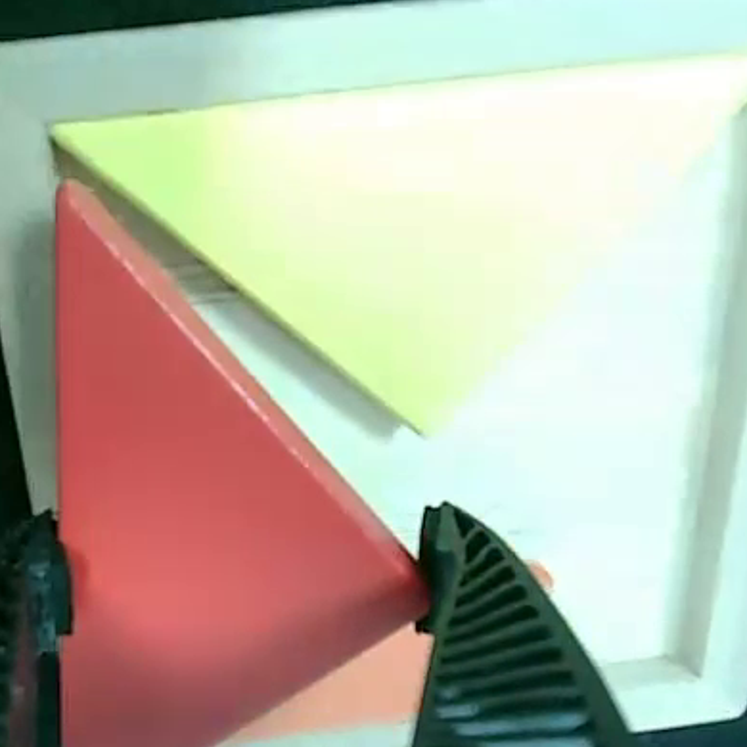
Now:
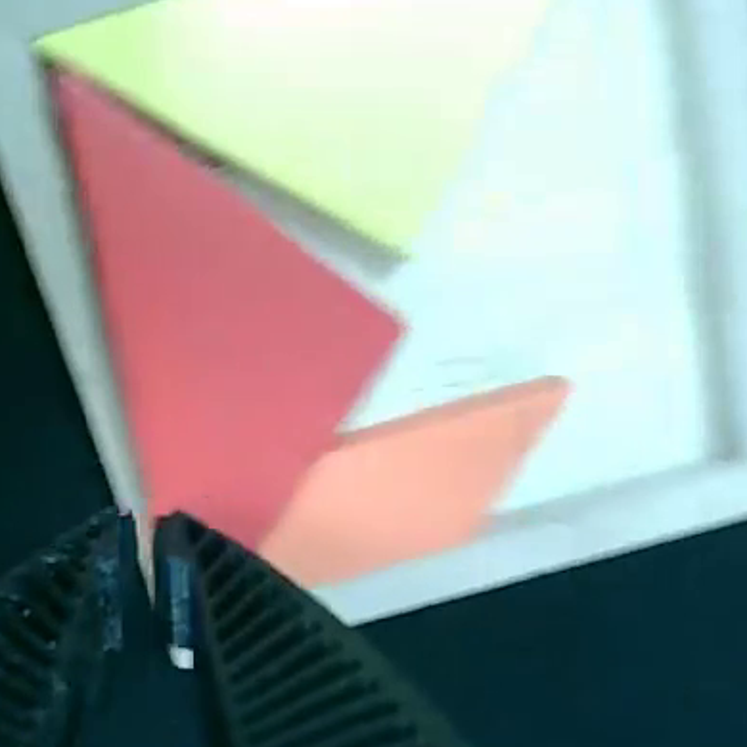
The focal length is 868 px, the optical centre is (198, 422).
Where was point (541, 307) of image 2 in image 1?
[536, 496]
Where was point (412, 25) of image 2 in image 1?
[476, 196]
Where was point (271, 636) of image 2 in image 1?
on the gripper
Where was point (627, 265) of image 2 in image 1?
[630, 470]
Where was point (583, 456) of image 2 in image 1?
hidden
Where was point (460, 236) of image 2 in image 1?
[472, 413]
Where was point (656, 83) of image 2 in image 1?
[705, 298]
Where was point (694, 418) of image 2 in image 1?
[657, 626]
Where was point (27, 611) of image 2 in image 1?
on the gripper
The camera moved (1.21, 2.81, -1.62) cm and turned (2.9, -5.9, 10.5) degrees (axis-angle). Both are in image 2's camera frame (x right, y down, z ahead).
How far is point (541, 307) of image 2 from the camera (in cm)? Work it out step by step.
Match in image 1: (536, 496)
Lens distortion: small
Without the rotation = (536, 496) rotated by (-2.9, 5.9, -10.5) degrees = (657, 470)
Shift in y = 470 - 307 = 163 px
Pixels from centre = 470 - 422 = 48 px
Depth = (focal length * move down - pixels from centre * move ahead) / shift = (868 * 2.81 - 48 * (-1.62)) / 163 = (2439.08 - (-77.76)) / 163 = 2516.84 / 163 = 15.4 cm
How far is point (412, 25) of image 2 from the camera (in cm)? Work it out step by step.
Match in image 1: (476, 196)
Lens distortion: small
Without the rotation = (476, 196) rotated by (-2.9, 5.9, -10.5) degrees = (529, 179)
Shift in y = 179 - 25 = 154 px
Pixels from centre = 179 - 422 = -243 px
Depth = (focal length * move down - pixels from centre * move ahead) / shift = (868 * 2.81 - (-243) * (-1.62)) / 154 = (2439.08 - 393.66) / 154 = 2045.42 / 154 = 13.3 cm
